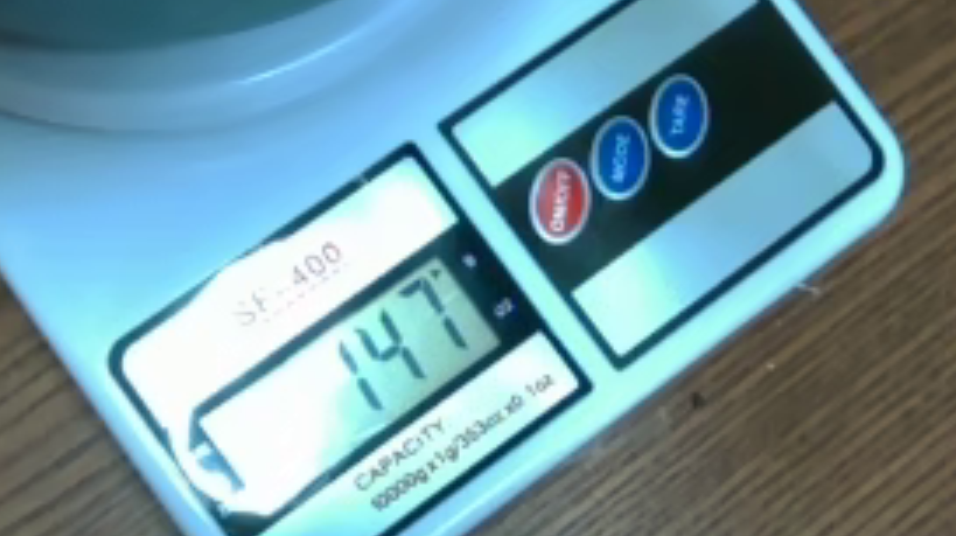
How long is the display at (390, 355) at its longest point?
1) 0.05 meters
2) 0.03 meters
1
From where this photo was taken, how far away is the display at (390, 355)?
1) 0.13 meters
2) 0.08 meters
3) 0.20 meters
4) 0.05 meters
3
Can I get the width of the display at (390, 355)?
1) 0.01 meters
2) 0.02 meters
2
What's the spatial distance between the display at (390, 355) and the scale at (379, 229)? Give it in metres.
0.02 meters
